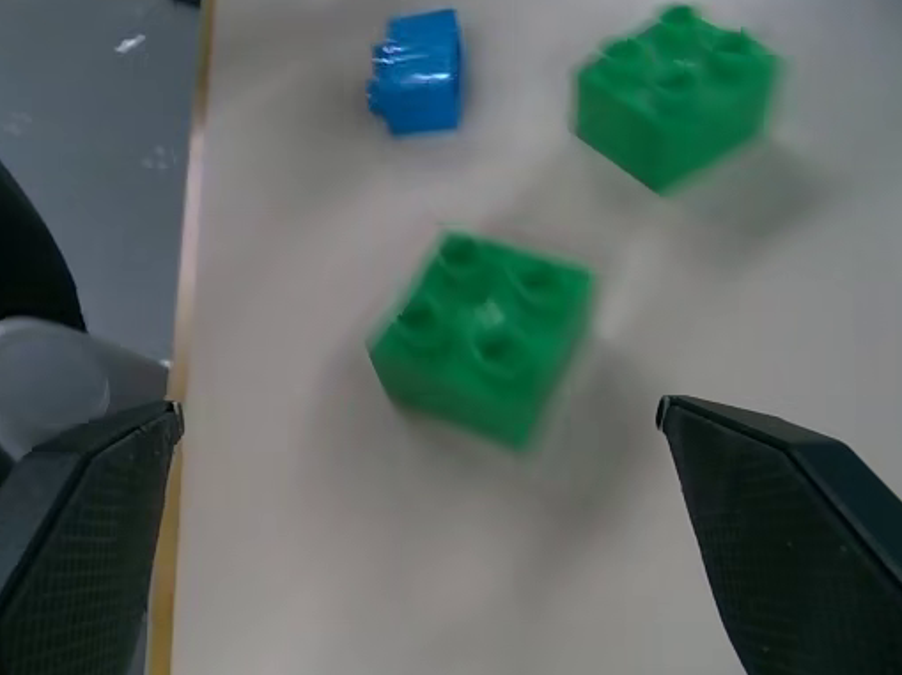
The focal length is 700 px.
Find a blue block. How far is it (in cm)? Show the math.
Pixel: (413, 91)
Edges: (415, 15), (415, 131)
Size in the image = 131 − 15 = 116 px
Real size ≈ 3.2 cm
Distance from the camera = focal length × real size / size in the image = 700 × 3.2 / 116 = 19.3 cm
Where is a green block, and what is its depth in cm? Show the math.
Pixel: (477, 344)
Edges: (444, 418), (510, 248)
Size in the image = √((510 − 444)² + (418 − 248)²) = 182 px
Real size ≈ 3.7 cm
Distance from the camera = focal length × real size / size in the image = 700 × 3.7 / 182 = 14.2 cm
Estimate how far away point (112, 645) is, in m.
0.07
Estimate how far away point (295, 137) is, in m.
0.21
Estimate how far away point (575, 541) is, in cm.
13.0
